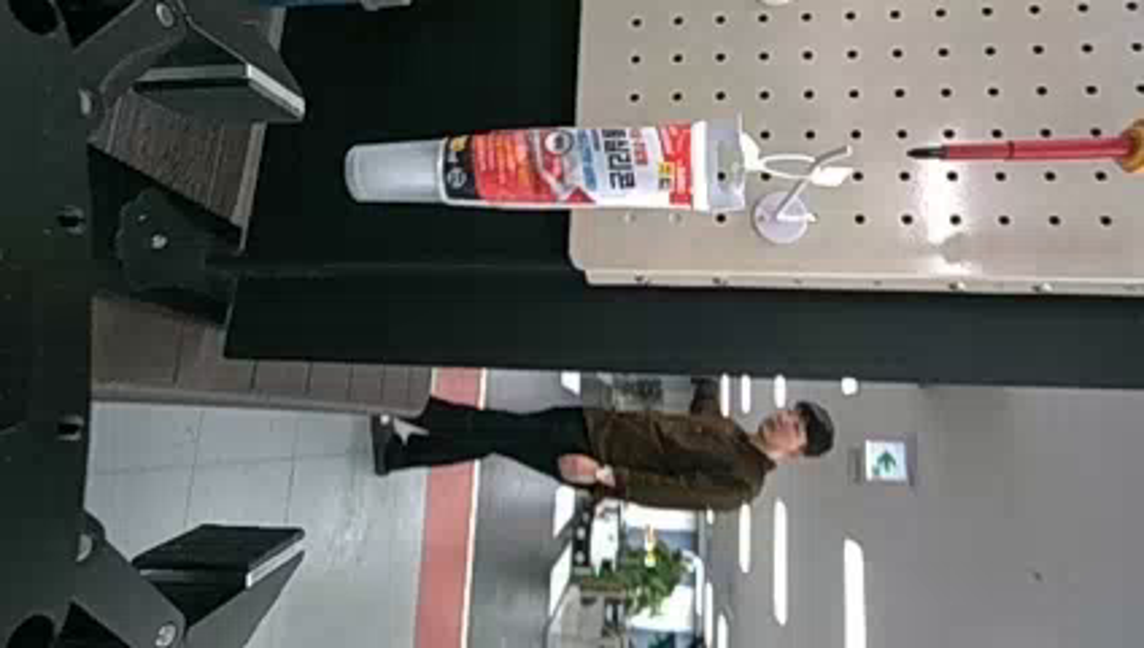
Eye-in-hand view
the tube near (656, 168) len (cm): 19.9
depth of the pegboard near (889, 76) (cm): 38.5
